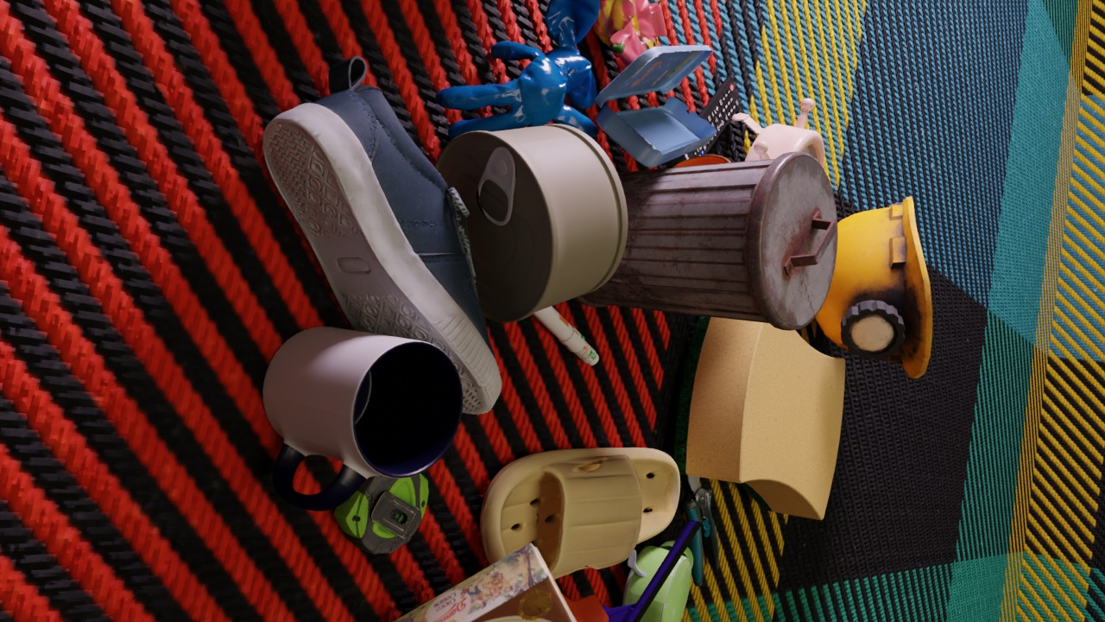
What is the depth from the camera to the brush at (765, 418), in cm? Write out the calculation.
Opposite edges: (796, 331), (763, 499)
Actual size across the view ≈ 19.0 cm
Apparent size = √((796 - 763)² + (499 - 331)²) = 171 px
Focal length ≈ 790 px
Distance = focal length · actual size / apparent size = 790 · 19.0 / 171 = 87.8 cm
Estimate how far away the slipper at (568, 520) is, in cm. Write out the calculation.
Opposite edges: (480, 519), (677, 506)
Actual size across the view ≈ 17.3 cm
Apparent size = √((677 - 480)² + (519 - 506)²) = 197 px
Distance = focal length · actual size / apparent size = 790 · 17.3 / 197 = 69.4 cm
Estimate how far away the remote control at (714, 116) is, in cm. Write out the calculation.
Opposite edges: (731, 77), (688, 165)
Actual size across the view ≈ 10.1 cm
Apparent size = √((731 - 688)² + (165 - 77)²) = 98 px
Distance = focal length · actual size / apparent size = 790 · 10.1 / 98 = 81.4 cm
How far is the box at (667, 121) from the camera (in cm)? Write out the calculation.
Opposite edges: (655, 47), (655, 167)
Actual size across the view ≈ 10.1 cm
Apparent size = 167 - 47 = 120 px
Distance = focal length · actual size / apparent size = 790 · 10.1 / 120 = 66.5 cm
